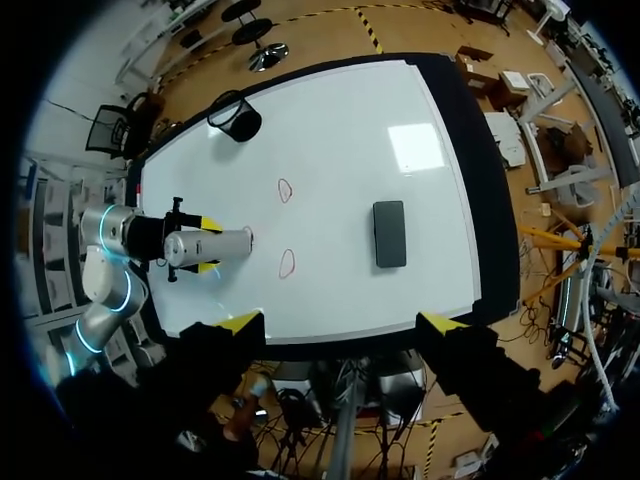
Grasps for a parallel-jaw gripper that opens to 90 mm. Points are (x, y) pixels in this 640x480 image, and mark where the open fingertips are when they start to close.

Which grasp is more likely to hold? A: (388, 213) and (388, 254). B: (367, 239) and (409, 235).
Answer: B

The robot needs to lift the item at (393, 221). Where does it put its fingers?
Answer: [[368, 235], [407, 233]]

